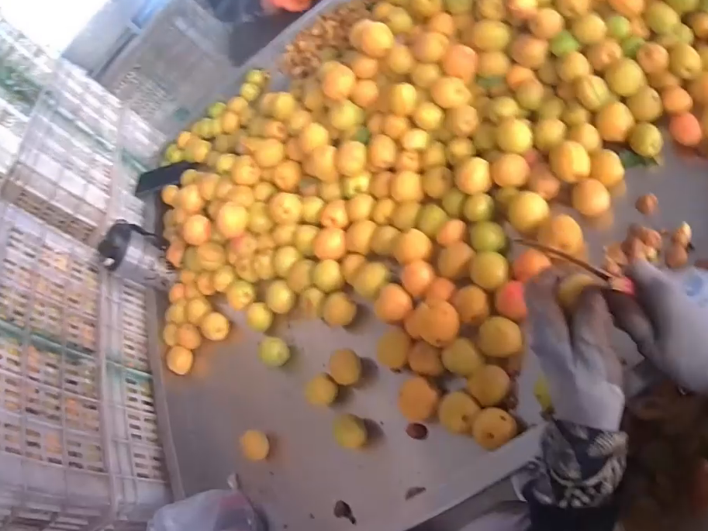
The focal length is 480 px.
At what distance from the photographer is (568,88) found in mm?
524

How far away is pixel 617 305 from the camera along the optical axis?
0.30m

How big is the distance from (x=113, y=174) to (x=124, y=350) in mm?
474

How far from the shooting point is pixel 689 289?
259 millimetres

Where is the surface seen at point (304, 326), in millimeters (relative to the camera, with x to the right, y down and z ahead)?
(-75, 88, 699)

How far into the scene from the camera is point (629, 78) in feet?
1.55

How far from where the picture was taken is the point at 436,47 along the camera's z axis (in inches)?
23.01

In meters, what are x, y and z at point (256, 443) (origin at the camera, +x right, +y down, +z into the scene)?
(-0.143, 0.239, 0.616)

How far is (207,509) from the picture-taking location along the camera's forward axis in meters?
0.57

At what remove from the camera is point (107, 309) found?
0.82 meters

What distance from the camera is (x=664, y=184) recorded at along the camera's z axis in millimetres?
470

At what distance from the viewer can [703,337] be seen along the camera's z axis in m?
0.25

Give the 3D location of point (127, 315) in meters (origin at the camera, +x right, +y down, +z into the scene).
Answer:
(-0.454, 0.093, 0.861)
